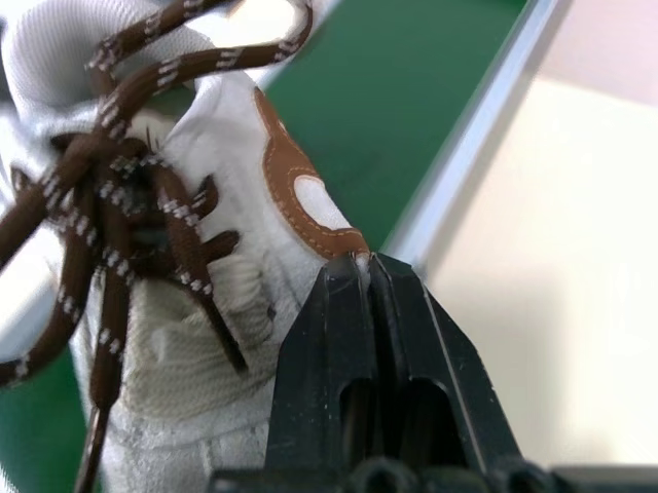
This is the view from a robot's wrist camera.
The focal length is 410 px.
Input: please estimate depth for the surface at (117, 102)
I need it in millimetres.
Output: 75 mm.
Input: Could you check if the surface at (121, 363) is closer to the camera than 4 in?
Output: Yes.
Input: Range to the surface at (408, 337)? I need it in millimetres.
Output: 67 mm.
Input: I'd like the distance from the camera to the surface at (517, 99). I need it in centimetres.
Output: 22.9 cm.
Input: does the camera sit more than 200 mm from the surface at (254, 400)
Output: No.
